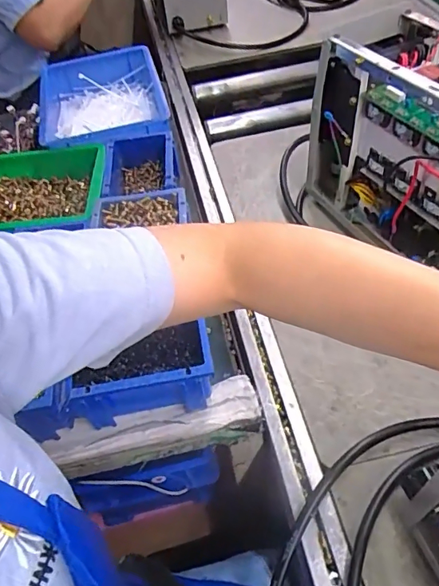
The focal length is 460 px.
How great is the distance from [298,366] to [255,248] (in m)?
0.265

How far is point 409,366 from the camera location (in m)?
0.519

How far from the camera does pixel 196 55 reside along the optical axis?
3.627 feet

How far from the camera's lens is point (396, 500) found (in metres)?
0.434

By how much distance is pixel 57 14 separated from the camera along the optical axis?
1084 millimetres

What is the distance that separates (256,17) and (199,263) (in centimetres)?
137.5

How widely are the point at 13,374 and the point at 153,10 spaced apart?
1.299 metres

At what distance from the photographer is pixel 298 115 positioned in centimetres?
88.6

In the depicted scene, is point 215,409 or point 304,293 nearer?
point 304,293

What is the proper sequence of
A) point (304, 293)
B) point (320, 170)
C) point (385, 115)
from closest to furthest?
1. point (304, 293)
2. point (385, 115)
3. point (320, 170)

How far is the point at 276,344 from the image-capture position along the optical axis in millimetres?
549

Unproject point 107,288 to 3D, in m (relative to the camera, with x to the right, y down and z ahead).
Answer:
(-0.066, -0.003, 0.272)

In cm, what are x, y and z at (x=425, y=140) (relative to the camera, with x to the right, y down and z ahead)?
(21.6, -16.0, 48.1)

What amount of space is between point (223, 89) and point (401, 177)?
23.93 inches

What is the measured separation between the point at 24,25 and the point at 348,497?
1.196 m

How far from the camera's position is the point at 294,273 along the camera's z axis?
283mm

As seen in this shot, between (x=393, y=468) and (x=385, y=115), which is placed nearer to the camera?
(x=393, y=468)

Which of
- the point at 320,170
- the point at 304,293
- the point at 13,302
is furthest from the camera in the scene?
the point at 320,170

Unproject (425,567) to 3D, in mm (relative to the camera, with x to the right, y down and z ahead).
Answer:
(179, 239, 400)

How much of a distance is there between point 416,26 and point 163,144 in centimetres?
37.3

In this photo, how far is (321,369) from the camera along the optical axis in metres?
0.528

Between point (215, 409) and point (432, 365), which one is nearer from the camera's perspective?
point (432, 365)

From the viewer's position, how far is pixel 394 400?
49.5 centimetres
